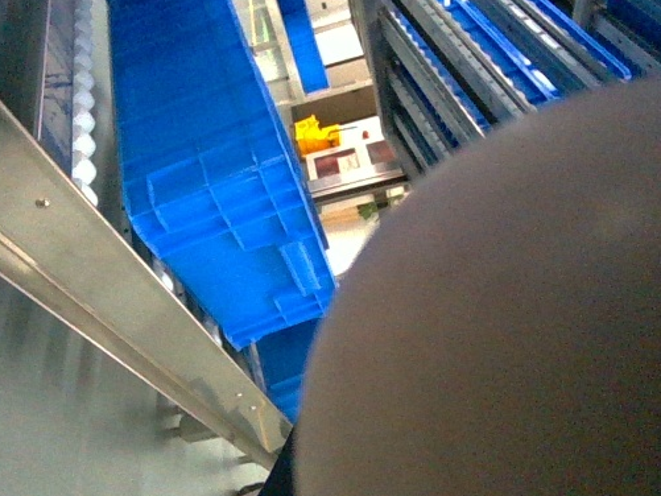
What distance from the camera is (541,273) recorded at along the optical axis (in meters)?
0.066

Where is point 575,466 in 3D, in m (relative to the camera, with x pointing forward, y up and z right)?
(0.060, -0.025, 0.028)

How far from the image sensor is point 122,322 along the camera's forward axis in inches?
19.69

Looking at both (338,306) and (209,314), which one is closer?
(338,306)

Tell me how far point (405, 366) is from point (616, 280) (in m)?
0.028

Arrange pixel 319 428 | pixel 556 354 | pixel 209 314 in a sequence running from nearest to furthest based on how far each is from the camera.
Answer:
pixel 556 354 < pixel 319 428 < pixel 209 314

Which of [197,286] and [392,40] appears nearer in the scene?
[197,286]

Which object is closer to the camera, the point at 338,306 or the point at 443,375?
the point at 443,375

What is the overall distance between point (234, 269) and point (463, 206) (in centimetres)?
52.5

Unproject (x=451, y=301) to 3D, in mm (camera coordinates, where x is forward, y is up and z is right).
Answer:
(71, -7, 16)

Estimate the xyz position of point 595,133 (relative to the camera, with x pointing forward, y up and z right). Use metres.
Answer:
(0.077, 0.016, 0.038)

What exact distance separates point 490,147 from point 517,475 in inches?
2.11

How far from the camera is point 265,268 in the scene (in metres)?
0.599

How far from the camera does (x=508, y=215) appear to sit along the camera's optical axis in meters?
0.076

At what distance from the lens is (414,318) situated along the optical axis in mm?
73

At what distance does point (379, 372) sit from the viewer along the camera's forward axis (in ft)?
0.248

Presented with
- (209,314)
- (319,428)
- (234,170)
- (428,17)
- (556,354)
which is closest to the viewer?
(556,354)

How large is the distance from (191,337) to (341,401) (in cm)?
50.0

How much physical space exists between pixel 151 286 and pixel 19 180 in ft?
0.514

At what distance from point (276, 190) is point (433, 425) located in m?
0.456

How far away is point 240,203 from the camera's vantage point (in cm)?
51.2

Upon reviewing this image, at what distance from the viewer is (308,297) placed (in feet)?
2.142

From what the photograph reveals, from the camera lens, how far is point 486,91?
2.884 ft
